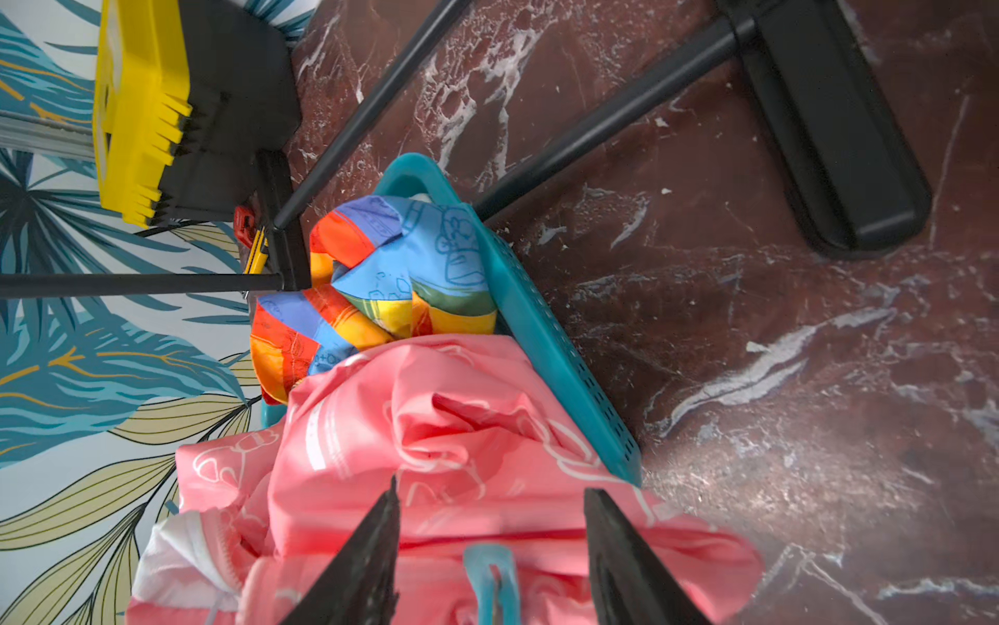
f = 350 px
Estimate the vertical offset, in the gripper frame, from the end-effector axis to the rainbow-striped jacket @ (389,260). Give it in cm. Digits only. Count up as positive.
2.7
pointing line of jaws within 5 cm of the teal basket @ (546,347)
yes
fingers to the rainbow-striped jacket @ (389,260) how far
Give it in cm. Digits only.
12.6
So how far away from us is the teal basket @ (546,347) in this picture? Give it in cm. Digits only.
17.3
